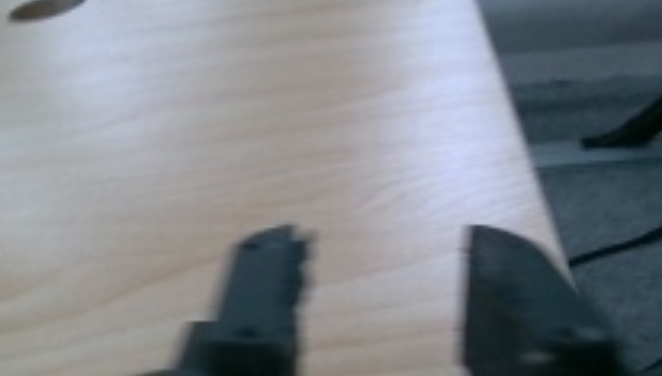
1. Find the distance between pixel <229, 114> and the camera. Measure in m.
0.283
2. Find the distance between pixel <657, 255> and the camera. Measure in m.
1.110
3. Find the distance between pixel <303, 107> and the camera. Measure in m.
0.277
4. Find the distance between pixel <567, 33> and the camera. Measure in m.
1.774
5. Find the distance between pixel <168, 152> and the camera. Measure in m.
0.263
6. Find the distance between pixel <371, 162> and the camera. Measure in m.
0.238
